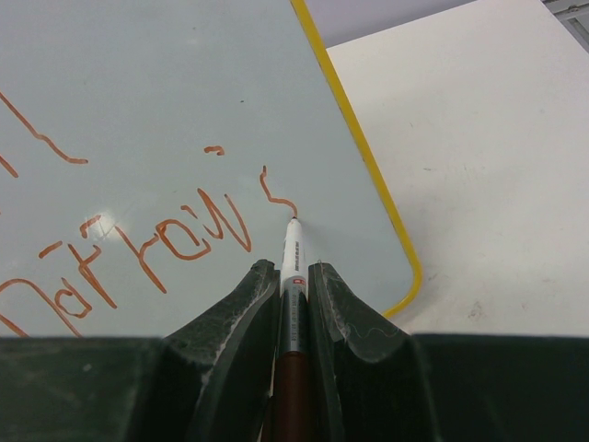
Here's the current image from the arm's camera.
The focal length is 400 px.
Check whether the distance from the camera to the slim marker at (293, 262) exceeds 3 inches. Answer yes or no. Yes
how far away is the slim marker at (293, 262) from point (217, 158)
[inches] 3.7 inches
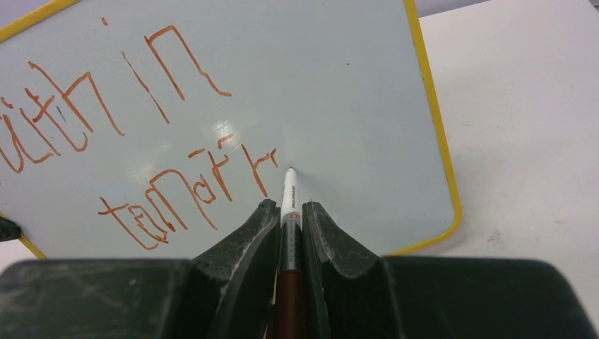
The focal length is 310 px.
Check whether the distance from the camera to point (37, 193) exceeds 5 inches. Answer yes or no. Yes
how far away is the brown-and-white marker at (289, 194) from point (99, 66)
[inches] 6.2 inches
